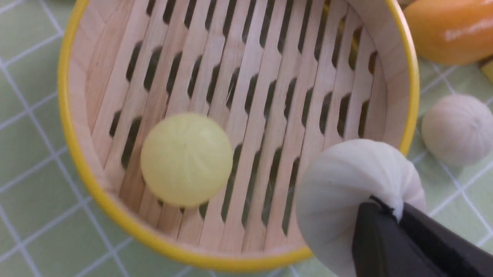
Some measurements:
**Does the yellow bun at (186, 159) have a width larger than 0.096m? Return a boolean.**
False

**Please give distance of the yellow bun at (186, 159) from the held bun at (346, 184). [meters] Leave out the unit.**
0.115

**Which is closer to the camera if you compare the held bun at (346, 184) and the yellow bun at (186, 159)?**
held bun

